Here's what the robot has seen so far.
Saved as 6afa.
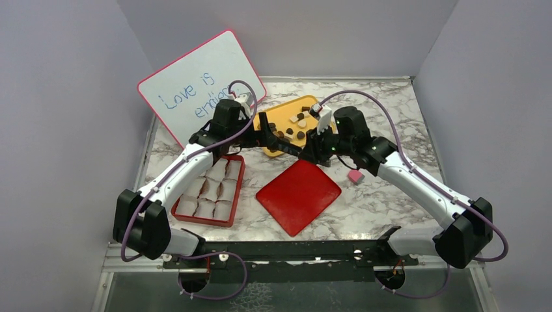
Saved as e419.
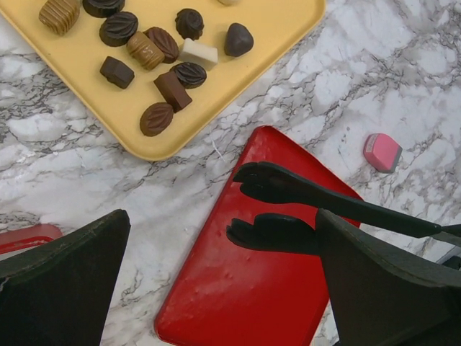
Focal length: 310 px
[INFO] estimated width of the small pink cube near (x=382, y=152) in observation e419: 6 cm.
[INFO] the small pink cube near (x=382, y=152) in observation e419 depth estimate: 43 cm.
